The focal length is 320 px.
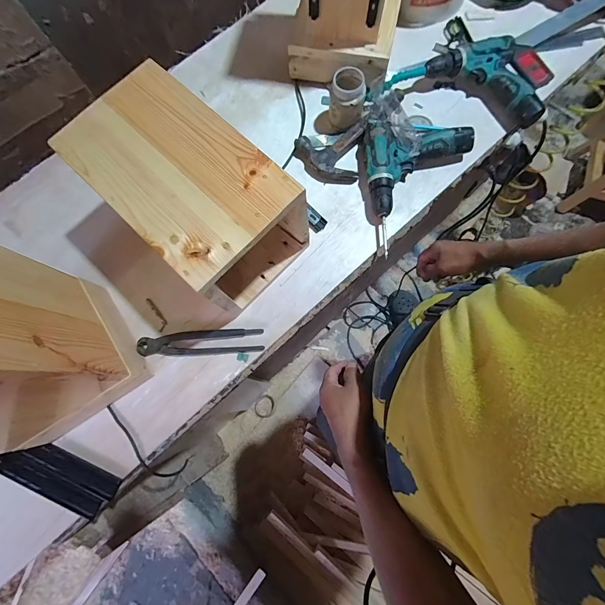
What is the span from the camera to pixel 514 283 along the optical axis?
29.2 centimetres

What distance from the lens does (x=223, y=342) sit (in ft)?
1.868

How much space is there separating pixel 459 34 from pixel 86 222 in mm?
864

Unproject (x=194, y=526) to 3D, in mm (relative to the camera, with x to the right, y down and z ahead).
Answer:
(-302, 624, 895)

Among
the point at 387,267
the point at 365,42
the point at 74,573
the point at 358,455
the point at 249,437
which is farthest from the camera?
the point at 387,267

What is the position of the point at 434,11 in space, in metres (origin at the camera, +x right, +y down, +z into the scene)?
(0.288, -0.635, 0.700)

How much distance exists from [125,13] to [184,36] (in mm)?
173

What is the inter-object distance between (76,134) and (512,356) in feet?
1.877

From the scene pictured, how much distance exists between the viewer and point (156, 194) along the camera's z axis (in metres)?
0.418

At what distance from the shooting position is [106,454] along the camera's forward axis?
0.542 meters

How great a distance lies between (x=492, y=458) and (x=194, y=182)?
425mm

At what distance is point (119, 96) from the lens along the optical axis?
17.83 inches

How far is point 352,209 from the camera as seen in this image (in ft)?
2.057

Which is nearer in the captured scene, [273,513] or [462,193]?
[273,513]

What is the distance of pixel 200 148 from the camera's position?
1.414ft

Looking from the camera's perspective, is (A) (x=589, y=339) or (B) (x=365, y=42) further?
(B) (x=365, y=42)

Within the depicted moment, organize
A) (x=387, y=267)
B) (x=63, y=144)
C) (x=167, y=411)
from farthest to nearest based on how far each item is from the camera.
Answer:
(x=387, y=267)
(x=167, y=411)
(x=63, y=144)

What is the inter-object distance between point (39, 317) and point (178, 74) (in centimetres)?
59.7

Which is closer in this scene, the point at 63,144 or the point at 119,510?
the point at 63,144

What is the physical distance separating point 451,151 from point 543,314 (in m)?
0.488

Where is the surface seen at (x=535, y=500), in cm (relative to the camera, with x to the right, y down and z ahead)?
(11.4, 9.7, 15.7)

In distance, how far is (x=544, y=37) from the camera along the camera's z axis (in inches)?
26.29

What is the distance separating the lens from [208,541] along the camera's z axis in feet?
2.920
